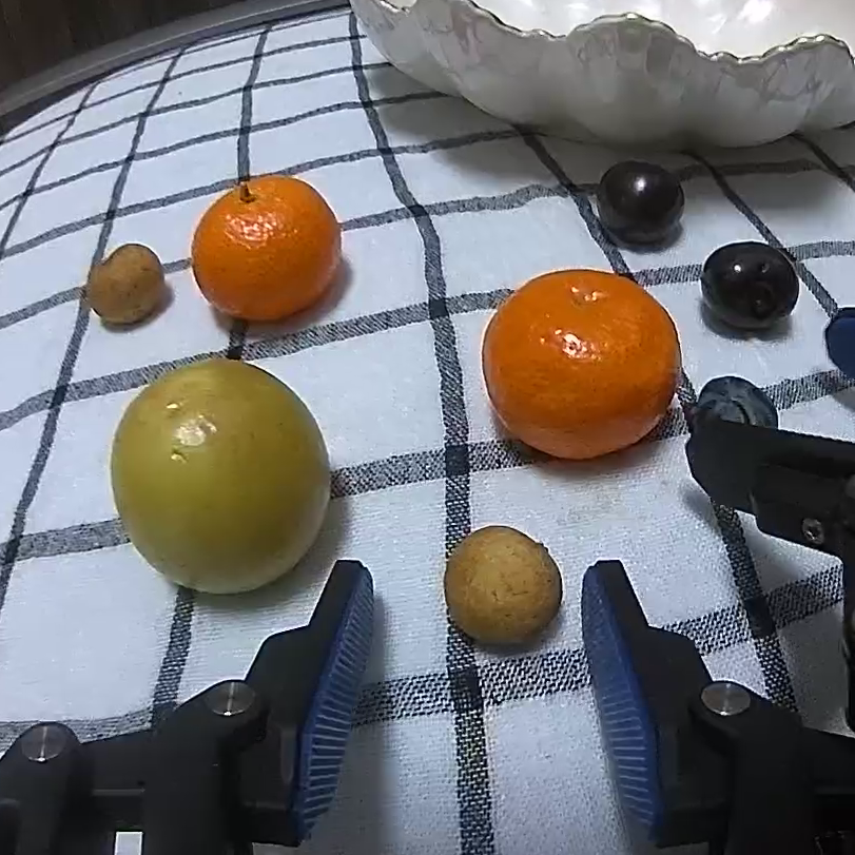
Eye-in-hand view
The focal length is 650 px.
Estimate the small round tan fruit's real width, not how big it looks in the image. In cm, please. A rough figure will do. Reply in plain English.
Answer:
About 2 centimetres across.
